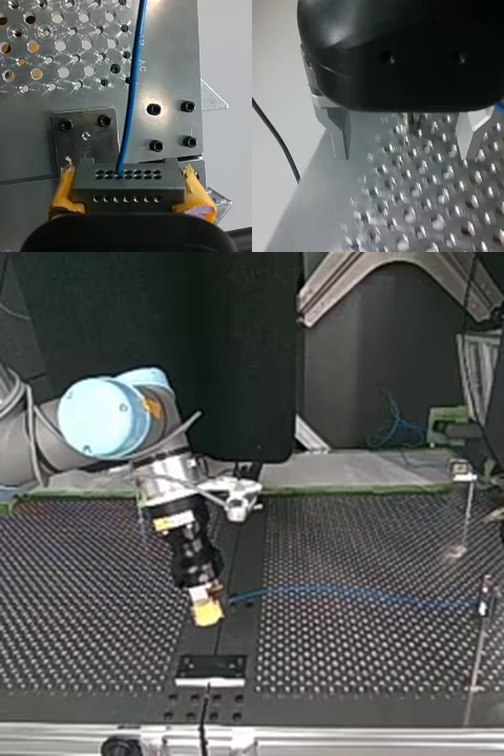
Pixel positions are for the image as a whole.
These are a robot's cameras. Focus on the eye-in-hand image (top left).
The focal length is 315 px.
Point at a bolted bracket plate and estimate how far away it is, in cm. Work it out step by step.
Location: (83, 144)
Edges: (52, 141), (118, 135)
Size in pixels = sqrt((118 - 52)^2 + (141 - 135)^2) = 66 px
Real size: about 5.1 cm
Depth = focal length * real size / size in pixels = 315 * 5.1 / 66 = 24.3 cm
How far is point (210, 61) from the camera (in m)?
0.30
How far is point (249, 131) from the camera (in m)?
0.32
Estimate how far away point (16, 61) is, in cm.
23.4
